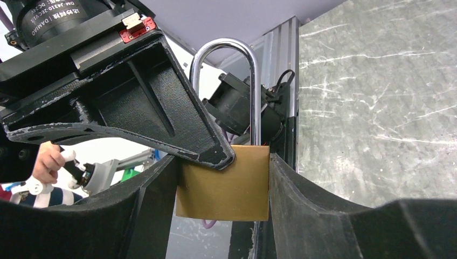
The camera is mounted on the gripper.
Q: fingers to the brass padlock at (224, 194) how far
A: roughly 2.3 cm
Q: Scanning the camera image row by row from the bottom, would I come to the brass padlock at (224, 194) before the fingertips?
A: yes
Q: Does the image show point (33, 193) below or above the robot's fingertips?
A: below
